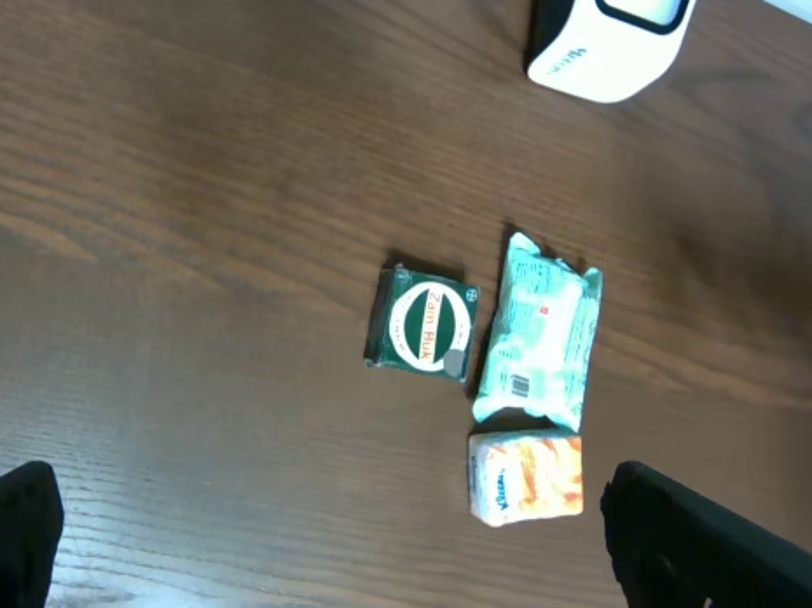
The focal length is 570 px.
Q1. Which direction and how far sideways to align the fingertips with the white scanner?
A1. 18.0 cm to the right

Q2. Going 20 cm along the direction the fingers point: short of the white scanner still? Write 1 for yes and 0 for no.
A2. 1

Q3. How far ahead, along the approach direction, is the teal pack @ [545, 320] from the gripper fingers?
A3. ~26.0 cm

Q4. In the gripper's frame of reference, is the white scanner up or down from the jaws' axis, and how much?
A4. 7.1 cm up

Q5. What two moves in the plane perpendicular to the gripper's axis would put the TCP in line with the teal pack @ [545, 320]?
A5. 14.4 cm to the right; 10.8 cm down

